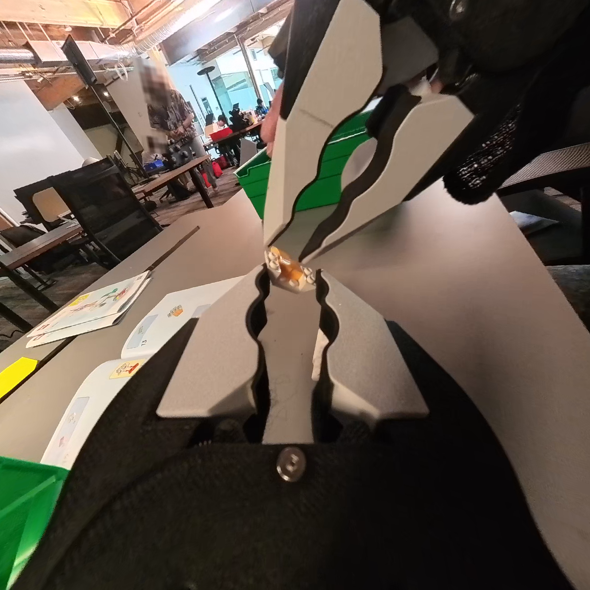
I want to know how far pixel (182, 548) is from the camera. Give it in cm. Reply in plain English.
The depth is 4.0 cm.
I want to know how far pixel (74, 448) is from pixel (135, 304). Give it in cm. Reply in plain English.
About 23.9 cm.
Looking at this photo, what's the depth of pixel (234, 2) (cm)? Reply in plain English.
Looks like 458.3 cm.
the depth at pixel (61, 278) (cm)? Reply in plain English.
About 351.8 cm from the camera.
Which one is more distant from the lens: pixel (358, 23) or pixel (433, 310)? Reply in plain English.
Pixel (433, 310).
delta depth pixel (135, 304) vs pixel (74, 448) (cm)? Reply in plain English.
Just about 19.5 cm.
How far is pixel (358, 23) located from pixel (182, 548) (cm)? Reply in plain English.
About 14.4 cm apart.
